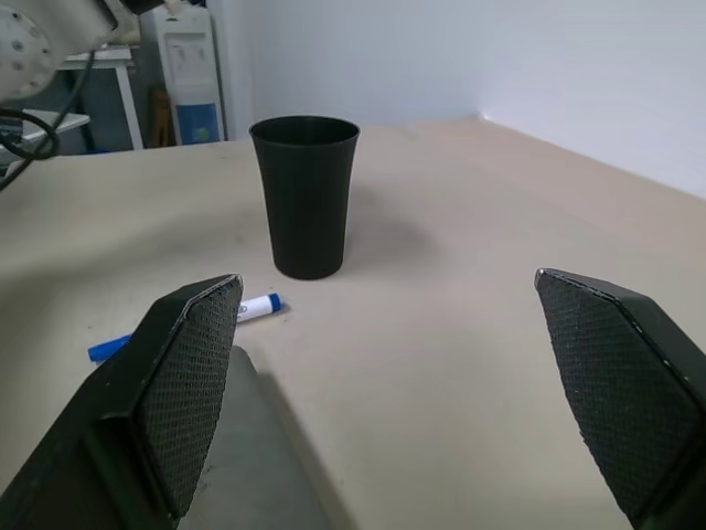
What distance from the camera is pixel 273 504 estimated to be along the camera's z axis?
0.179m

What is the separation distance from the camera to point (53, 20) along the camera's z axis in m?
0.276

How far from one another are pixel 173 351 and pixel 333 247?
0.298 meters

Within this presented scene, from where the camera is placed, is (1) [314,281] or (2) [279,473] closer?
(2) [279,473]

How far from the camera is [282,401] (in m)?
0.253

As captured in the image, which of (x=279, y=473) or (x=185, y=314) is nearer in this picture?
(x=185, y=314)

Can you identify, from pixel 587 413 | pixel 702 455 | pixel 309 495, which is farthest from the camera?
pixel 309 495

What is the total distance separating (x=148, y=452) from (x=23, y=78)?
1.056ft

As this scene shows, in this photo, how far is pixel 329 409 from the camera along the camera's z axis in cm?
25.0

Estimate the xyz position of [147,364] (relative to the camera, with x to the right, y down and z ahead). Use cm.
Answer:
(-2.9, 1.4, 6.2)

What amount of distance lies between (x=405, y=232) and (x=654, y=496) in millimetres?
374

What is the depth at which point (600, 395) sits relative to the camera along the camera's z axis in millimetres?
76

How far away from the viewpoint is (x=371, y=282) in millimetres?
358

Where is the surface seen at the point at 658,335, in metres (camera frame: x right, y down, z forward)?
(0.048, 0.011, 0.066)

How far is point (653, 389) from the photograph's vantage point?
0.209 ft

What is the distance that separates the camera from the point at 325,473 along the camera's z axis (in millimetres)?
214

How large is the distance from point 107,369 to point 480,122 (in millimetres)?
858

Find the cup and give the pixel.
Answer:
(306,199)
